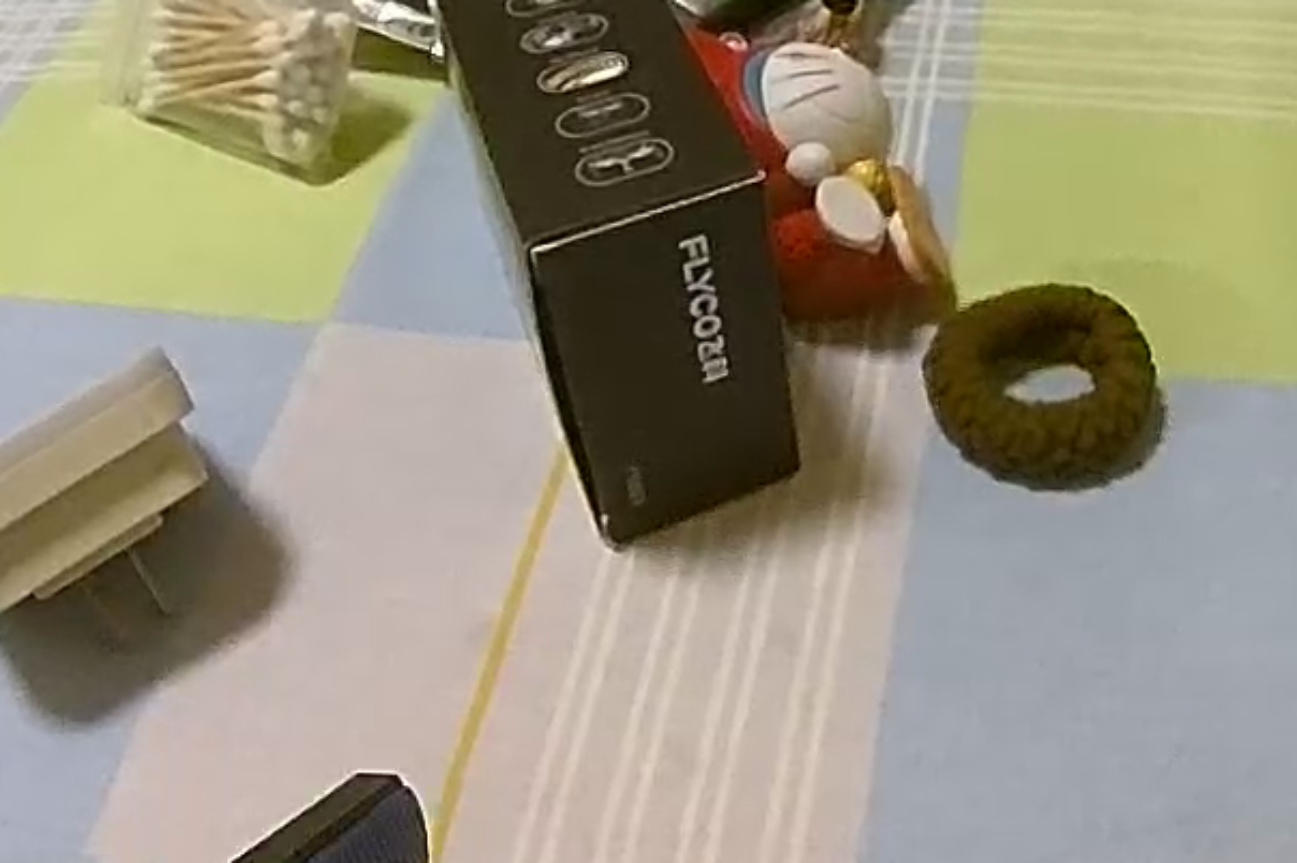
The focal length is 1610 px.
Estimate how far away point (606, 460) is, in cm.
29.9
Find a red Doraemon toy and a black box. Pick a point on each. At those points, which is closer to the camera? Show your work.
Red Doraemon toy: pixel (847, 215), depth ~ 33.4 cm
Black box: pixel (621, 177), depth ~ 27.2 cm
Compare the depths: 27.2 < 33.4
Closer to the camera: black box
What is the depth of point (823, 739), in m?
0.29
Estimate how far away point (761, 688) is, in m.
0.29
